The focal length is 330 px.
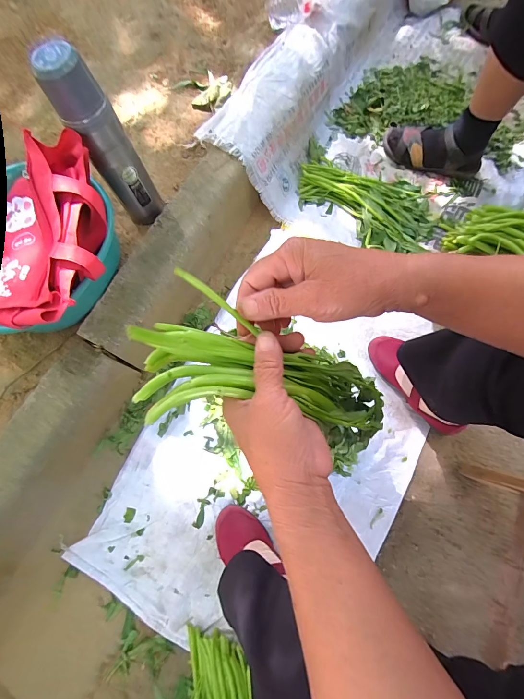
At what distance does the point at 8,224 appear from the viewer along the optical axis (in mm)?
569

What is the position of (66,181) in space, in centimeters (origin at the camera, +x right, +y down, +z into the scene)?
(-27.0, -23.2, 45.6)

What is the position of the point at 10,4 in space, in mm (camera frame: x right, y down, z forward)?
(-624, -857, 819)

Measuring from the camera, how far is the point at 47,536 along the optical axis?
0.63 m

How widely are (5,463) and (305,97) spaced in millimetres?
934

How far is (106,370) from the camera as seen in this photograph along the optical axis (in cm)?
56.8

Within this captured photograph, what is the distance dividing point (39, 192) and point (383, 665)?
2.048 ft

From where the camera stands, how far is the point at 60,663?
57.7 centimetres

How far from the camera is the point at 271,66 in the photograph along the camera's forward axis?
718mm

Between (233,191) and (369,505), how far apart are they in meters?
0.68

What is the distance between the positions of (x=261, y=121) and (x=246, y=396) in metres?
0.68

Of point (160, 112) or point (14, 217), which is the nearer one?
point (14, 217)

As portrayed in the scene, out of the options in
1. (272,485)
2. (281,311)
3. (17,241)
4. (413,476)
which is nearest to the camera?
(272,485)

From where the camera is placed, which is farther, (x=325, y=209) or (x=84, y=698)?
(x=325, y=209)

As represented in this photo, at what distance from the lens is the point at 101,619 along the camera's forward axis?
1.963 ft

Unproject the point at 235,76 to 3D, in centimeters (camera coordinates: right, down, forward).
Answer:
(-6.3, -65.2, 78.9)

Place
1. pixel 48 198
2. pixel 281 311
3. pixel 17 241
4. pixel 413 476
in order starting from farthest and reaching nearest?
pixel 413 476 > pixel 17 241 > pixel 48 198 > pixel 281 311

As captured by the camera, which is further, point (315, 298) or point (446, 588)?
point (446, 588)

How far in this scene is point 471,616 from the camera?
22.78 inches

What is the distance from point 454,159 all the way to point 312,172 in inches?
12.87

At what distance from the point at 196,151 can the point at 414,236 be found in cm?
52.8

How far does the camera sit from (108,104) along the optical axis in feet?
1.59

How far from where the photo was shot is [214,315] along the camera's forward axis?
74.7 cm
